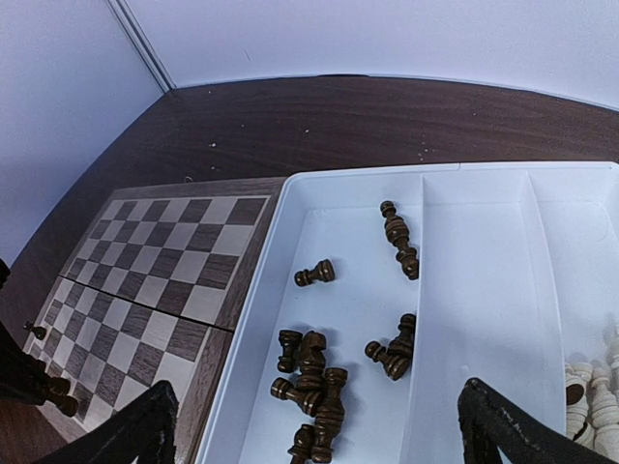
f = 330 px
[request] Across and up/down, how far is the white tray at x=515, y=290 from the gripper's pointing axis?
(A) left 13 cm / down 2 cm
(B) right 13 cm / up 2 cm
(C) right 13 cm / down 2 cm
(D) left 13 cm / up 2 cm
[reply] (C) right 13 cm / down 2 cm
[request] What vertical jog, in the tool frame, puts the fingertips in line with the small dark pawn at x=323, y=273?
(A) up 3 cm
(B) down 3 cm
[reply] (B) down 3 cm
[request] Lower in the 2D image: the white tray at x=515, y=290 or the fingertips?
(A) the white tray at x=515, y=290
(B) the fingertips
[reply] (B) the fingertips
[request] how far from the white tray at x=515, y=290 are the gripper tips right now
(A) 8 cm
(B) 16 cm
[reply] (B) 16 cm
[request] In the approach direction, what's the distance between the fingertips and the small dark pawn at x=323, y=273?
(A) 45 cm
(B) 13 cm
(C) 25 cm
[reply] (B) 13 cm
